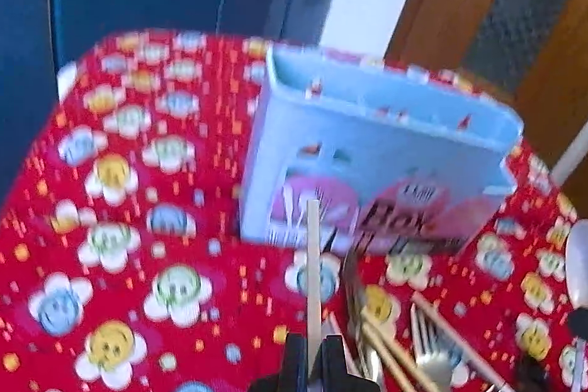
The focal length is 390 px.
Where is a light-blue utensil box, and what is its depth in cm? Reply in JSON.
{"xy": [383, 154], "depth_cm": 21.0}
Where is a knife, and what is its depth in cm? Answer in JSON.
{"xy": [351, 292], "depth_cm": 24.7}
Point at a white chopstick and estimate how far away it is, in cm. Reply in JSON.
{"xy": [311, 255], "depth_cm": 14.6}
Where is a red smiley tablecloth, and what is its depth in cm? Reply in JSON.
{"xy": [106, 293], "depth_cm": 20.4}
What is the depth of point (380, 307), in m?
0.250
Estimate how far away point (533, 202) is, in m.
0.383
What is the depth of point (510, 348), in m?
0.253
